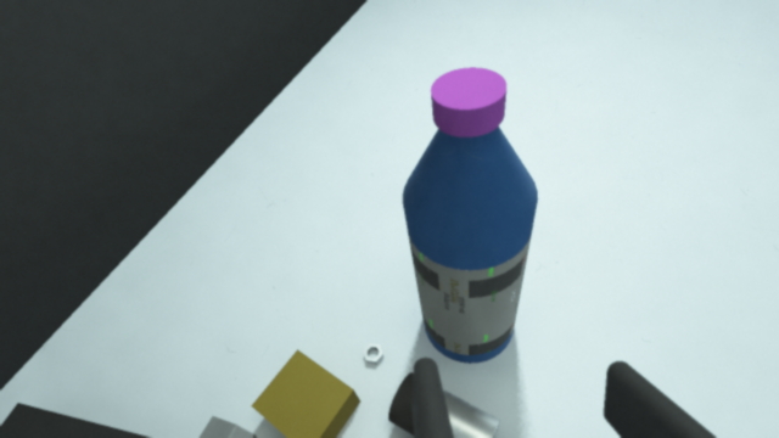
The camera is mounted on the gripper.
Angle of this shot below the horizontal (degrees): 48
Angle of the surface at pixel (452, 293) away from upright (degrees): 0
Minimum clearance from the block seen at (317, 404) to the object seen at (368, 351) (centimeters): 2.4
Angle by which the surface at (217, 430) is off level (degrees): 43
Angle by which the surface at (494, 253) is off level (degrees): 90
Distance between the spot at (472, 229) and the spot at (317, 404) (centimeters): 16.3
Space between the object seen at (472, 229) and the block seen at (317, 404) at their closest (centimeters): 6.4
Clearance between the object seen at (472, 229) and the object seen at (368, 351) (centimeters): 3.5
